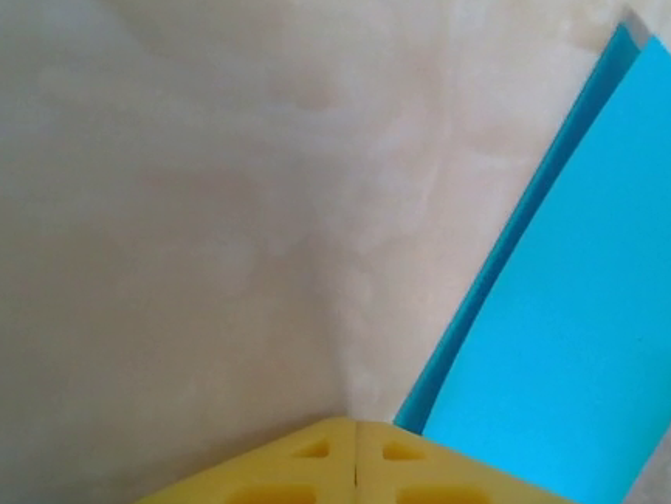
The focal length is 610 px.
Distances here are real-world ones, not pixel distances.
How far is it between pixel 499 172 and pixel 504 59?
18 millimetres

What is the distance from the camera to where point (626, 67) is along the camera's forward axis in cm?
10.7

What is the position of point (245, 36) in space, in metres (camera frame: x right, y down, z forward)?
(-0.010, -0.024, 0.066)

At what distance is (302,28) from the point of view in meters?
0.069

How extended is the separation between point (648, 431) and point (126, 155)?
16.1cm

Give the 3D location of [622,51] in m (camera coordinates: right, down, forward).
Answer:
(0.051, -0.035, 0.104)

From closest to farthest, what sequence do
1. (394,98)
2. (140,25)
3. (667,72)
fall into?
(140,25) < (394,98) < (667,72)

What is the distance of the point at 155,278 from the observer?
2.76 inches

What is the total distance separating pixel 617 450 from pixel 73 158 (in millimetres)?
152

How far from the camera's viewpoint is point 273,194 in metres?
0.075

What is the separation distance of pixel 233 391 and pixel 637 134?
0.090 m

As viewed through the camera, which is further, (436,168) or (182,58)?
(436,168)

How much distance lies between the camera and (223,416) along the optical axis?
8.2cm

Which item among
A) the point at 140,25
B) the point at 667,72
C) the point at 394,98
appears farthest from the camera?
the point at 667,72

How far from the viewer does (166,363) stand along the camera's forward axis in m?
0.075

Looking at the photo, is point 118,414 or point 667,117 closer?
point 118,414

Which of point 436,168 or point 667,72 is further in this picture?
point 667,72

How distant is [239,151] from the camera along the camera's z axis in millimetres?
70

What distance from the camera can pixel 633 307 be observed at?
13.7 cm

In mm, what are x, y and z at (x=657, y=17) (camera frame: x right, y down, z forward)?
(59, -43, 107)

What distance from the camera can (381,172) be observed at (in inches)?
3.28

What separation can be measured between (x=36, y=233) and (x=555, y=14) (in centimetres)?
7.9
